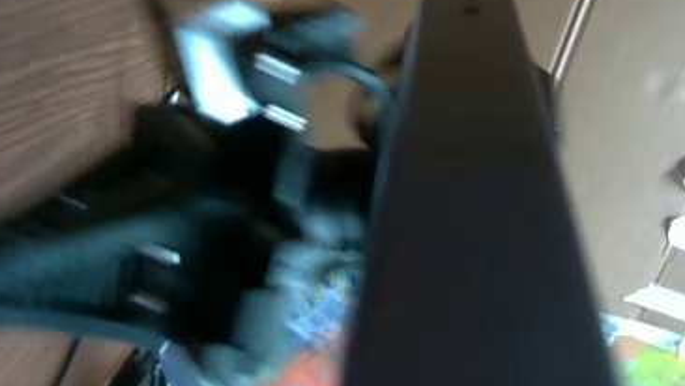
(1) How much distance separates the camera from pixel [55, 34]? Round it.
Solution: 15 in
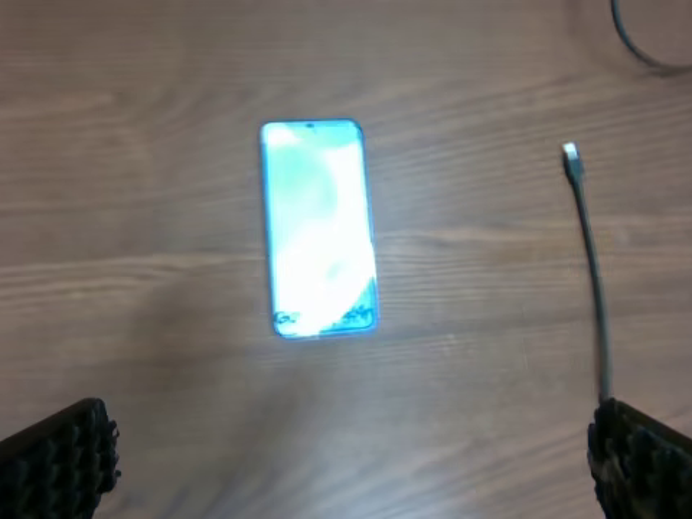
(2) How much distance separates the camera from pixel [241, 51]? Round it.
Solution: 14 in
